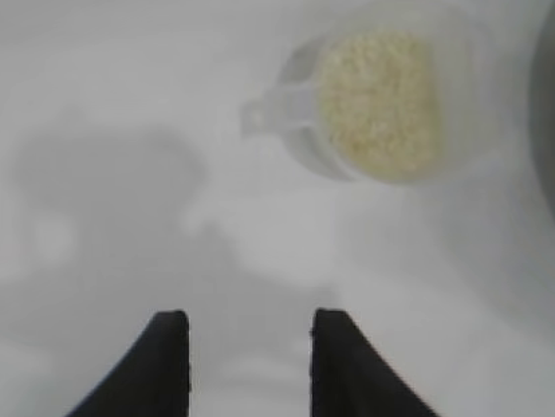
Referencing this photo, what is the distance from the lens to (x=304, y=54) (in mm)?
327

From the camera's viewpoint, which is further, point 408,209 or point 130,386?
point 408,209

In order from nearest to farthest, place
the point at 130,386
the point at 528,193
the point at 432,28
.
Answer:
the point at 130,386 → the point at 432,28 → the point at 528,193

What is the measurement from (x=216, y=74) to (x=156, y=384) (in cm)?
24.8

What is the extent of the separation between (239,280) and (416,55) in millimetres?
129

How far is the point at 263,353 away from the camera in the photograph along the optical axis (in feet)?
1.075

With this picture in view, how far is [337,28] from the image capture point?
329 mm

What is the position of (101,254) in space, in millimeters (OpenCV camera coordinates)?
(-83, 21, 322)

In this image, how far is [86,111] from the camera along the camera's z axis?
321mm

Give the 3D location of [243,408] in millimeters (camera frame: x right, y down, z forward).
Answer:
(-16, 94, 327)

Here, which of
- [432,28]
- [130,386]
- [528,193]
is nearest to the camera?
[130,386]

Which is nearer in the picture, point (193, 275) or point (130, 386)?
point (130, 386)

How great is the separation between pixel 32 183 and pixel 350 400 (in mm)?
263

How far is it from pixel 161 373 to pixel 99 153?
0.241m

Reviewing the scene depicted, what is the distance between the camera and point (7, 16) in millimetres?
317

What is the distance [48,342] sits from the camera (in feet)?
1.050

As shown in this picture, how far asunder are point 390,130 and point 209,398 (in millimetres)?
150

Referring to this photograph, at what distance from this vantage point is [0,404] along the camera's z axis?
0.318m

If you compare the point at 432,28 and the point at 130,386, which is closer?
the point at 130,386

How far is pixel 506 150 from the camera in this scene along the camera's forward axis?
33.5 centimetres

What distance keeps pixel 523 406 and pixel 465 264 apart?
0.073 m

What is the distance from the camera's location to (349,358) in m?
0.101

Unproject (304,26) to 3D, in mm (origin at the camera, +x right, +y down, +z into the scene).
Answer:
(13, -86, 327)
